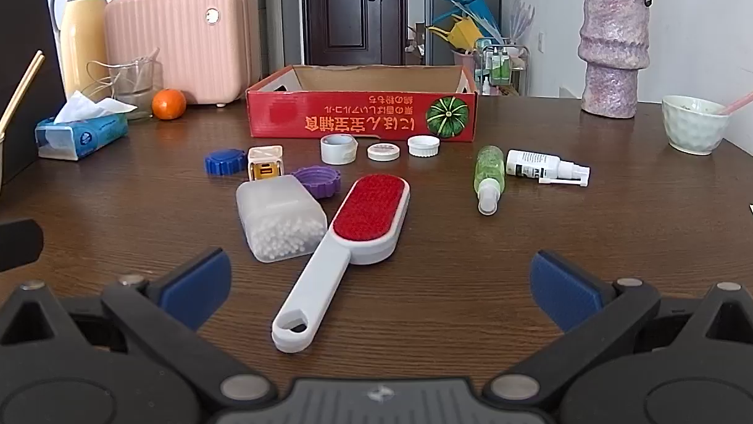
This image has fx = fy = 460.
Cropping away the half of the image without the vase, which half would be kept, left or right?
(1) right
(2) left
(1)
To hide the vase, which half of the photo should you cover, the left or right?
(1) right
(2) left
(1)
